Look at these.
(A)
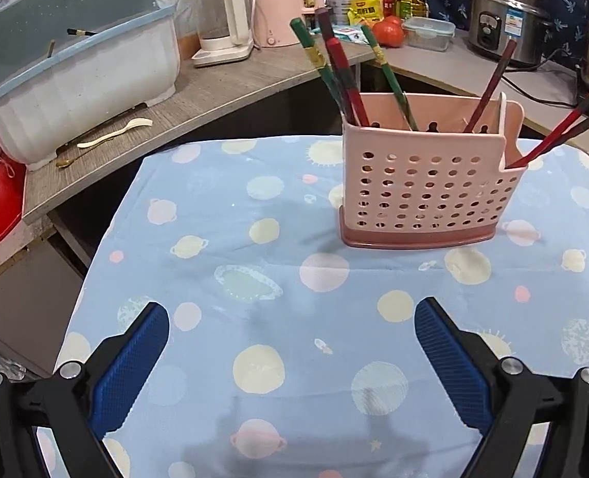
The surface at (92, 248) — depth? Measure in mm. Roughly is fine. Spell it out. five hundred twenty-four millimetres
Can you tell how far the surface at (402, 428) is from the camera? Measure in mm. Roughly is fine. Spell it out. two hundred ten millimetres
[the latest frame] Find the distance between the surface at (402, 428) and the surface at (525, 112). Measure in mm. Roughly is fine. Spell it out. five hundred eighty-nine millimetres
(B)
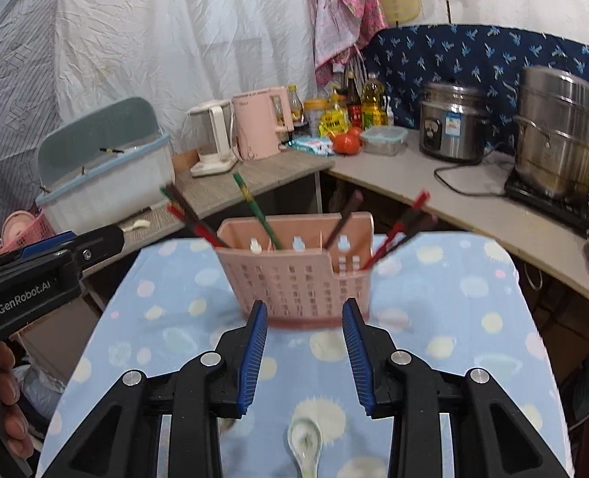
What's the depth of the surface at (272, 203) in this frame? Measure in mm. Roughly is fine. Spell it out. one thousand one hundred thirty-nine millimetres
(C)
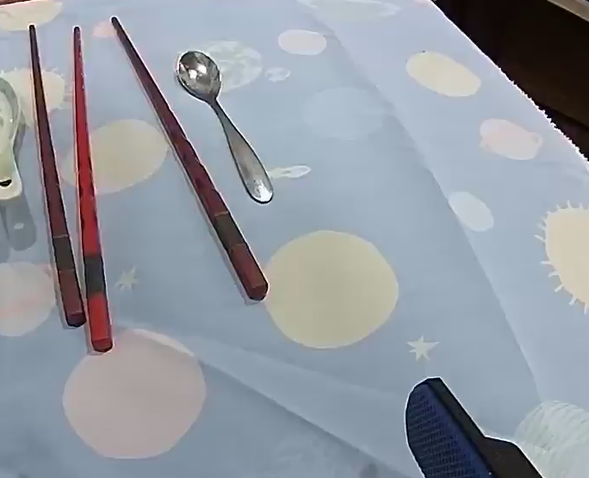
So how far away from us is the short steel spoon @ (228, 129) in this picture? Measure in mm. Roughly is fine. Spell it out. two hundred fifty-nine millimetres
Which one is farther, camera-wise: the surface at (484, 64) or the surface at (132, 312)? the surface at (484, 64)
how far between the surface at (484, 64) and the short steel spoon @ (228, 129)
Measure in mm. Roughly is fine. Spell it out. one hundred ninety-one millimetres
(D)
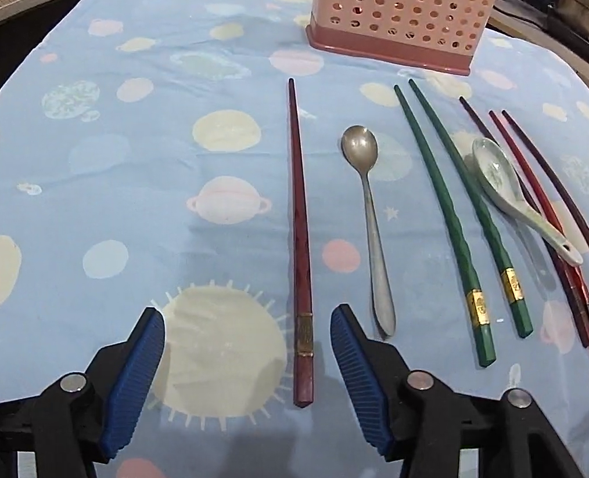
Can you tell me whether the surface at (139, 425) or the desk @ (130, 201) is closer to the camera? the surface at (139, 425)
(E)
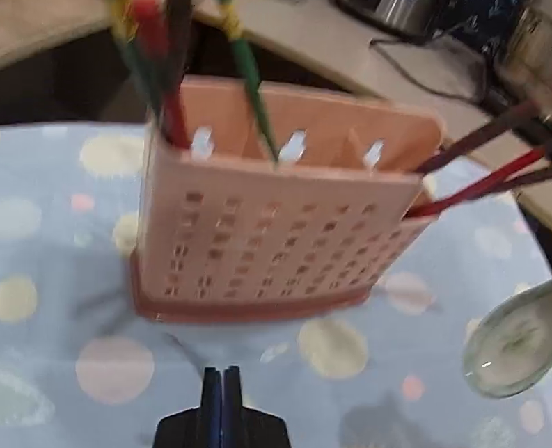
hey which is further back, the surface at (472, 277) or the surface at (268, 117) the surface at (472, 277)
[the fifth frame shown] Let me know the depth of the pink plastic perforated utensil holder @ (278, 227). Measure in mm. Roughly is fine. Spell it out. two hundred twenty millimetres
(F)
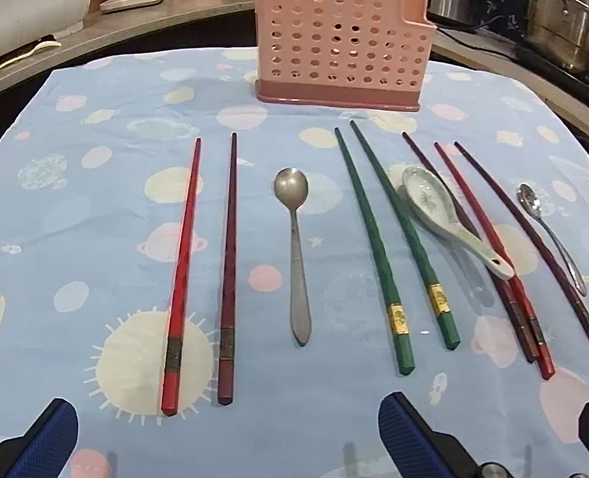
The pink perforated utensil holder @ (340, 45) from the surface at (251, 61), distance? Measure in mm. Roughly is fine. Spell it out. one hundred sixty-seven millimetres
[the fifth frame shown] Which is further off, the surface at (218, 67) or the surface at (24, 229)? the surface at (218, 67)
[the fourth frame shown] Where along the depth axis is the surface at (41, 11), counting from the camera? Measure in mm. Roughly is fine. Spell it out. three hundred seventeen millimetres
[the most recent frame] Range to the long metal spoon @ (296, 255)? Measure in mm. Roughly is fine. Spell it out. two hundred twenty-five millimetres
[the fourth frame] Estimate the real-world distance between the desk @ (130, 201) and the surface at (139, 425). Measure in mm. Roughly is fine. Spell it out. one hundred nineteen millimetres
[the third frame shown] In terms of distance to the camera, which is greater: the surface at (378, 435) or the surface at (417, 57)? the surface at (417, 57)
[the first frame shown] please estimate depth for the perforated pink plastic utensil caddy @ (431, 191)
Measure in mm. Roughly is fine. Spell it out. two hundred sixty-two millimetres
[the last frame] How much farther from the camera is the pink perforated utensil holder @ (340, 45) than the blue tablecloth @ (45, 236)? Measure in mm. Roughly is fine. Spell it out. one hundred five millimetres
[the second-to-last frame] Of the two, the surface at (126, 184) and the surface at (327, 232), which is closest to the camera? the surface at (327, 232)
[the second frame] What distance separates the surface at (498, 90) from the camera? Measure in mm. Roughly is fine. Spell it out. six hundred fifty-nine millimetres
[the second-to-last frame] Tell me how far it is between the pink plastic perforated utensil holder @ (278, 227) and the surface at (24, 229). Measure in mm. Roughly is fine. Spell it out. one hundred ninety-four millimetres
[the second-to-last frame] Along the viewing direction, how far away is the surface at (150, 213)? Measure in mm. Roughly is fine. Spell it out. two hundred eight millimetres
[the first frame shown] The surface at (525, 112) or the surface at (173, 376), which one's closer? the surface at (173, 376)
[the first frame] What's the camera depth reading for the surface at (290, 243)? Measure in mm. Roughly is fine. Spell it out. three hundred forty-two millimetres
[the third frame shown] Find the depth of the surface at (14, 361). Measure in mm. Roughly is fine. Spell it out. one hundred sixty-six millimetres
